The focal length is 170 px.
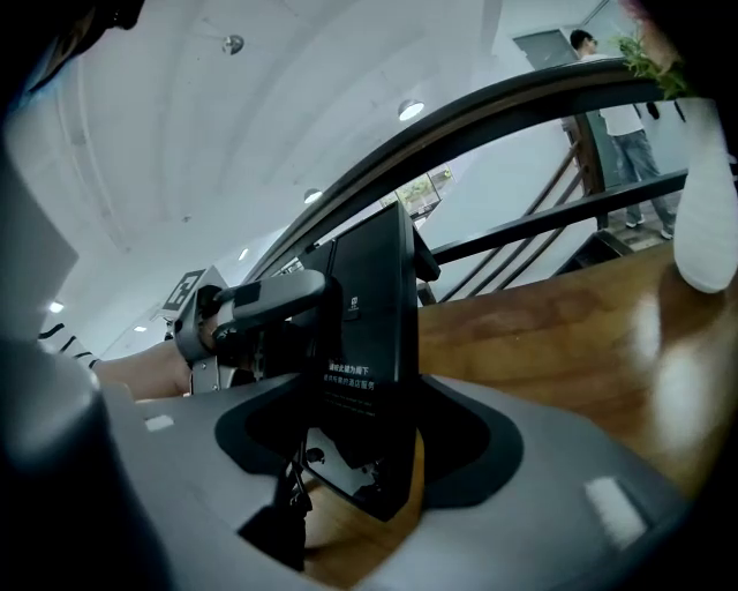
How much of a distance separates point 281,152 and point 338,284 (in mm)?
5405

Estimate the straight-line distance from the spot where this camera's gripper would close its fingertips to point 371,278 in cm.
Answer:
6.4

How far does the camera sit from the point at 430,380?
0.093 meters

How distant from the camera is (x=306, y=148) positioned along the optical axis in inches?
147.63

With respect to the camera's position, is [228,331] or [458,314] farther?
[458,314]

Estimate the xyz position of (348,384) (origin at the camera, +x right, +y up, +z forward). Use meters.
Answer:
(-0.011, -0.058, 0.101)

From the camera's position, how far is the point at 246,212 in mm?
4008

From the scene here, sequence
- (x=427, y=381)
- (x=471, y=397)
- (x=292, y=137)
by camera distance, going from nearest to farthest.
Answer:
(x=471, y=397) → (x=427, y=381) → (x=292, y=137)

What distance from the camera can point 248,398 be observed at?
6.3 centimetres

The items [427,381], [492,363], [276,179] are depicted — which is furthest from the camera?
[276,179]

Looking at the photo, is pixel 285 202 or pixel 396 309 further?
pixel 285 202

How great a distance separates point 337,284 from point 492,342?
260mm

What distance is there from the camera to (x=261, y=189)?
3907 millimetres

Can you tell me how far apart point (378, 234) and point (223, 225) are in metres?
5.595

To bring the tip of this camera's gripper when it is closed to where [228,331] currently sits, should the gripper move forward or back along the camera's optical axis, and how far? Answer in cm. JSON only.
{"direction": "forward", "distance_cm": 2.4}

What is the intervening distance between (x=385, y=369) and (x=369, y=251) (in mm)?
80

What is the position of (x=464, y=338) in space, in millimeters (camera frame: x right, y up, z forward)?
(170, -80, 276)

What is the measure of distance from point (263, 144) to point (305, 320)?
5.188 metres

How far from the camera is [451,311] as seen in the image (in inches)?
13.89

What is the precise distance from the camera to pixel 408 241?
0.392ft

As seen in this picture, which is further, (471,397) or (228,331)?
(228,331)

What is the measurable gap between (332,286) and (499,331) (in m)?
0.276

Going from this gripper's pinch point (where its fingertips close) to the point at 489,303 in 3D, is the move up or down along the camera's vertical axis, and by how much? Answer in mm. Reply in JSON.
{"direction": "up", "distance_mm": 33}

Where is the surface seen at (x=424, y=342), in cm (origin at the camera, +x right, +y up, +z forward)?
(11.3, -9.6, 32.3)

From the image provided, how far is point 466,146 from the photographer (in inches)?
9.43

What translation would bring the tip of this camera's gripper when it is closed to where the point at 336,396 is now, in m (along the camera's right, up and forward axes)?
(-0.013, -0.015, -0.003)

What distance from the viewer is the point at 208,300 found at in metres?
0.131
